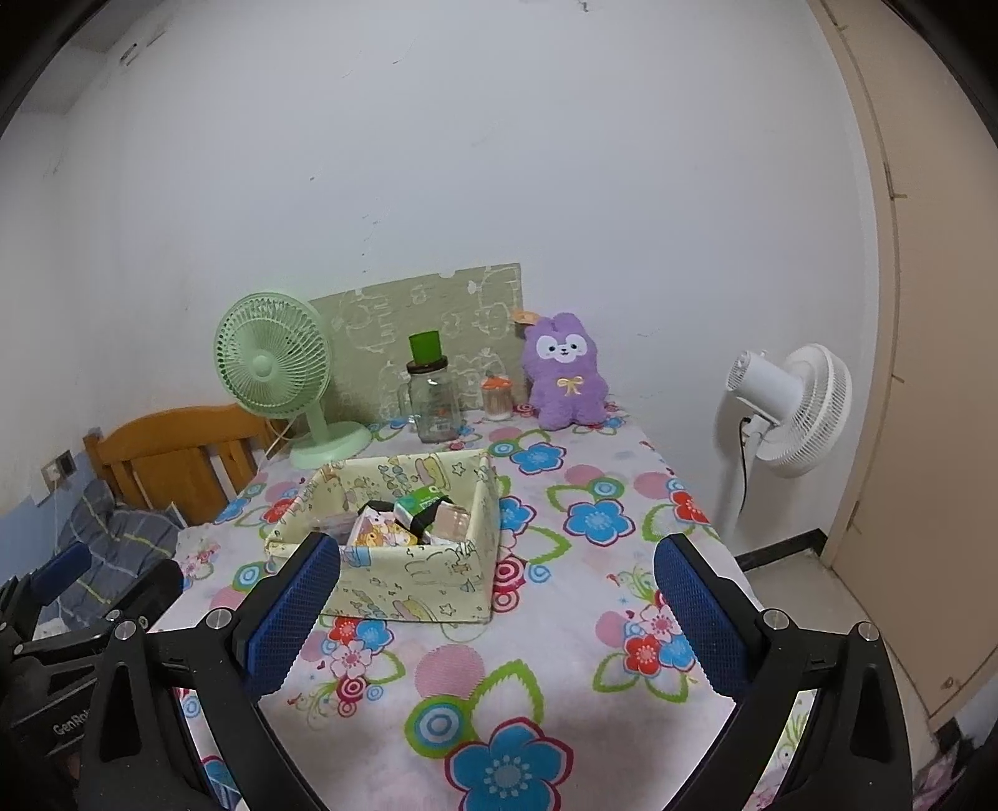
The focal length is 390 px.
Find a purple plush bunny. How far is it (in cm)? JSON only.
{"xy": [569, 390], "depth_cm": 62.2}
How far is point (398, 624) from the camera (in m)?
0.312
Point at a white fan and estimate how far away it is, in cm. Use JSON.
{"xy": [802, 401], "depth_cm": 56.2}
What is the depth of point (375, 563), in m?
0.274
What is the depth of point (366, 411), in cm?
78.1
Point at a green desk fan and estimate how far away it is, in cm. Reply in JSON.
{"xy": [272, 344], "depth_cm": 49.5}
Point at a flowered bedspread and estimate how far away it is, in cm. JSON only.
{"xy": [580, 699], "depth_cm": 22.4}
